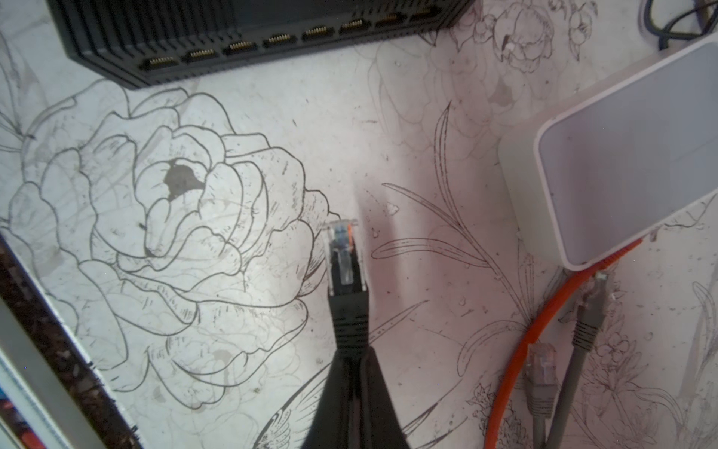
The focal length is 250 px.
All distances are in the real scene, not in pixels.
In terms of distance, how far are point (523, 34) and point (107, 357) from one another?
241 mm

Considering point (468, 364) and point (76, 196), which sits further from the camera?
point (468, 364)

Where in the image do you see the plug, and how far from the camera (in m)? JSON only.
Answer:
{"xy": [344, 256], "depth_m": 0.077}

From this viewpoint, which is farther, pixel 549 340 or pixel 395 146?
pixel 549 340

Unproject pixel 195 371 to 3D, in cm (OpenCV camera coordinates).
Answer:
(-7.6, 7.0, 12.3)

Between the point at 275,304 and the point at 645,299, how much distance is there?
225 mm

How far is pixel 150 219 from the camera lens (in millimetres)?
110

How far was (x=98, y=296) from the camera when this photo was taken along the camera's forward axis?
0.112m

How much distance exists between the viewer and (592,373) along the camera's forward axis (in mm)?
162

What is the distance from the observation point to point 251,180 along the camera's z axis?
0.113m

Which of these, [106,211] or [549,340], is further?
[549,340]

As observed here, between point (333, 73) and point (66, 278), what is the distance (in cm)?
14.2

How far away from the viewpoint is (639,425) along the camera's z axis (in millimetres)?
176

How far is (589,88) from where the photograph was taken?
0.127 meters

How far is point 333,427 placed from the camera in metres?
0.061

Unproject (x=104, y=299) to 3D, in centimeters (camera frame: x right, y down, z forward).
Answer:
(-11.0, 3.4, 11.2)

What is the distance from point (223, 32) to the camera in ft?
0.264

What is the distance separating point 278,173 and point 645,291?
0.752 ft
